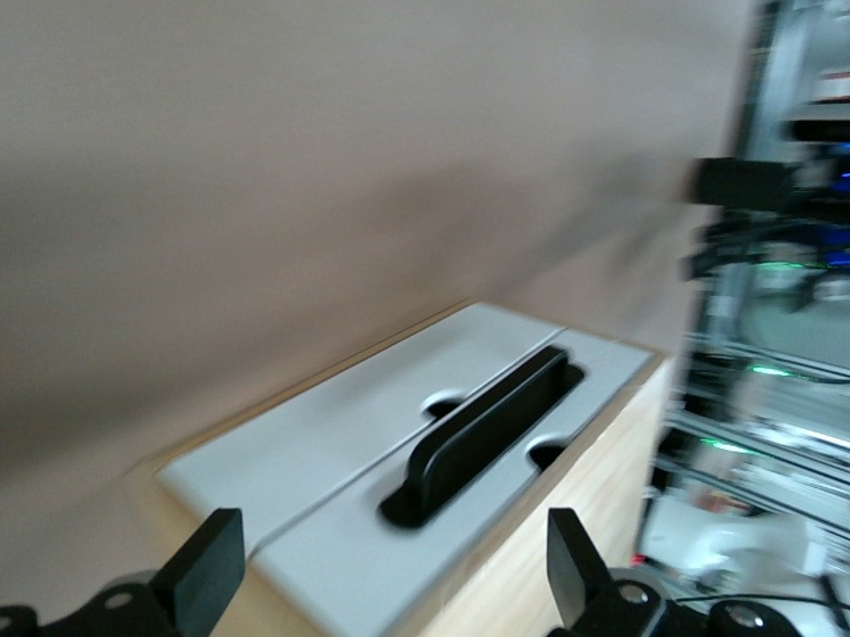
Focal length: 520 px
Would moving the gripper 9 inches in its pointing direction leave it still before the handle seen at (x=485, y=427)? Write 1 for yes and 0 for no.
0
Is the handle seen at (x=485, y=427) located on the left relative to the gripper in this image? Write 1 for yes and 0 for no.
0
